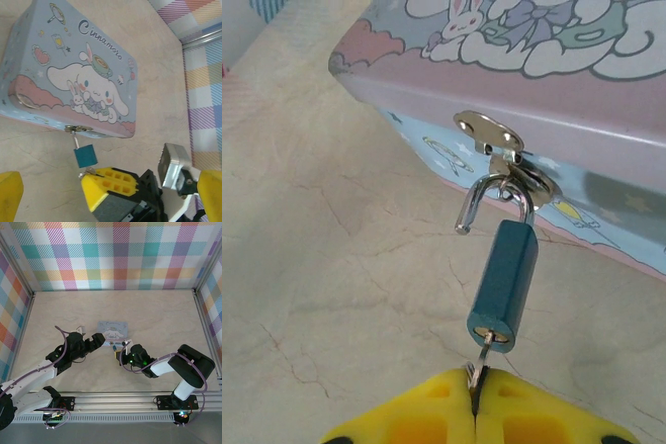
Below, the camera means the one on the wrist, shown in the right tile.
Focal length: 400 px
1. In the wrist cam view, is the Cinnamoroll tin at x=635, y=91 up or down from where the gripper points, and by how much?
Up 6.6 centimetres
2. How should the TCP move, along its own three axes, to reach the padlock at x=501, y=283?
Right 0.5 centimetres; up 2.8 centimetres; forward 0.4 centimetres
3. How far must I push the gripper forward so the fingertips line up with the Cinnamoroll tin at x=635, y=91?
0.7 centimetres
